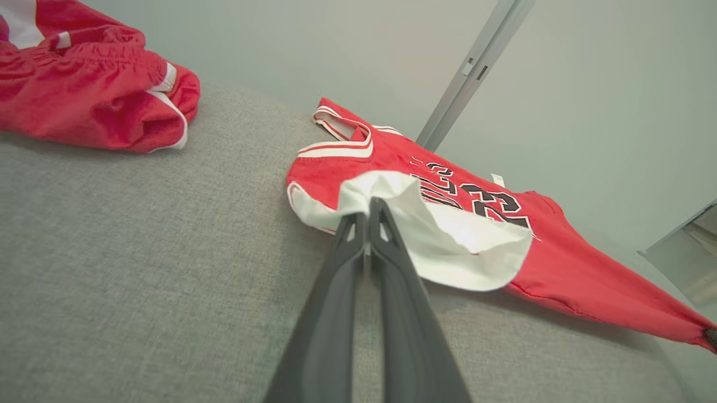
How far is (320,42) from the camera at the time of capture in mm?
594

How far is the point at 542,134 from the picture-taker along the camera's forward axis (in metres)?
0.736

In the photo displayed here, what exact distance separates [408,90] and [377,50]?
11.8cm

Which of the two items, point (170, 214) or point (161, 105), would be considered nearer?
point (170, 214)

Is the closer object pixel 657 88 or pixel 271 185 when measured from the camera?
pixel 271 185

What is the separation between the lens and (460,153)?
0.772 m

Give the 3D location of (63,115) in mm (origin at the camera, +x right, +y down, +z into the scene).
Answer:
(-173, -45, 152)

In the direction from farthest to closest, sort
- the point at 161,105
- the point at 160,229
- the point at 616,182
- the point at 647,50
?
the point at 616,182 → the point at 647,50 → the point at 161,105 → the point at 160,229

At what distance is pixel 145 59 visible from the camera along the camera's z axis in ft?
0.623

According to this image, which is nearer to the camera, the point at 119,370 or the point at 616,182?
the point at 119,370

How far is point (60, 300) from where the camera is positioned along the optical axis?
4.52 inches

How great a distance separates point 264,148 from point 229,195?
72mm

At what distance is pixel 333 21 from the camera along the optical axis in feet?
1.874

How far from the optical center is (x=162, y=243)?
0.151m

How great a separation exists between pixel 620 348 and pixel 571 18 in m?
0.664

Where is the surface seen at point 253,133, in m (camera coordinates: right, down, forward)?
(-0.102, -0.057, 0.267)

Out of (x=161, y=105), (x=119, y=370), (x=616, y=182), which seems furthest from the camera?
(x=616, y=182)

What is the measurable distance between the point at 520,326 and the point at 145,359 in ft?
0.791

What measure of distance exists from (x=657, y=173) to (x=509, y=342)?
3.436 ft

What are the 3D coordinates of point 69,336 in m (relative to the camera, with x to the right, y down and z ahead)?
(-0.122, 0.061, 0.108)

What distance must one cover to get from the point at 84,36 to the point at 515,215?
19.86 inches

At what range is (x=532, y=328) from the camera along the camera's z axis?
0.698ft

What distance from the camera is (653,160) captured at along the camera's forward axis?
0.783 meters
